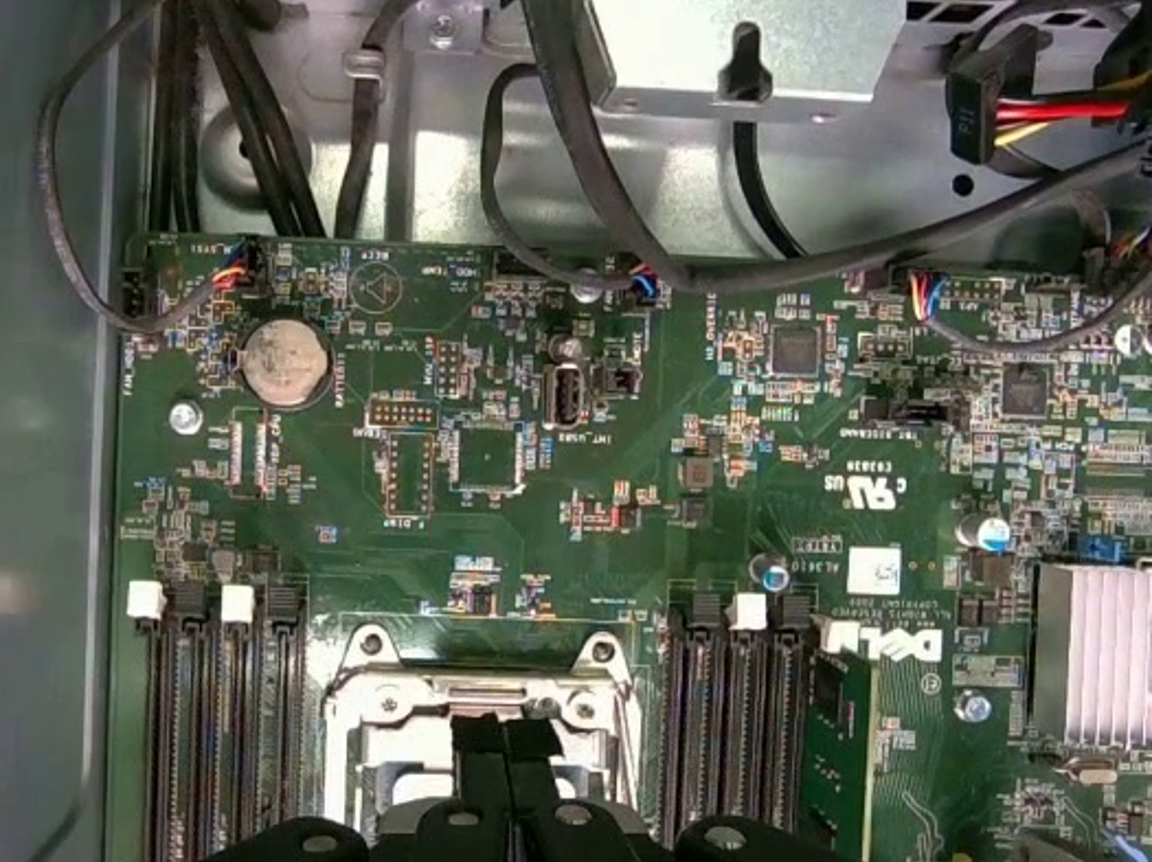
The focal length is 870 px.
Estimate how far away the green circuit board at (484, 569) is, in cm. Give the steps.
Physical size: about 22.5 cm
Opposite edges: (115, 564), (1034, 577)
Size in pixels = sqrt((1034 - 115)^2 + (577 - 564)^2) = 919 px
Distance from the camera = focal length * physical size / size in pixels = 870 * 22.5 / 919 = 21.3 cm
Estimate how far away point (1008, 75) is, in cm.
17.0
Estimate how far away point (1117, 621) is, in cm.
20.0
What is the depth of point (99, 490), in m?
0.202
